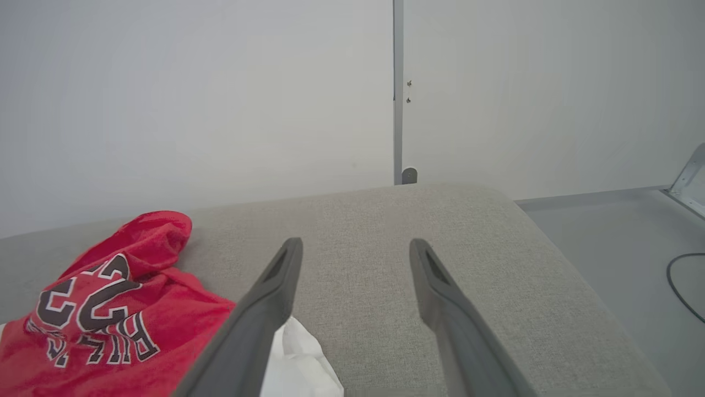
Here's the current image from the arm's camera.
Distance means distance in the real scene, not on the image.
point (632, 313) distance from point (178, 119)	1.09 m
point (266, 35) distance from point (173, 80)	0.21 m
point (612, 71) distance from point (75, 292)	1.02 m
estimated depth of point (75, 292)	0.25 m
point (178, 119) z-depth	0.57 m
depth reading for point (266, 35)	0.50 m
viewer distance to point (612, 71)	0.61 m
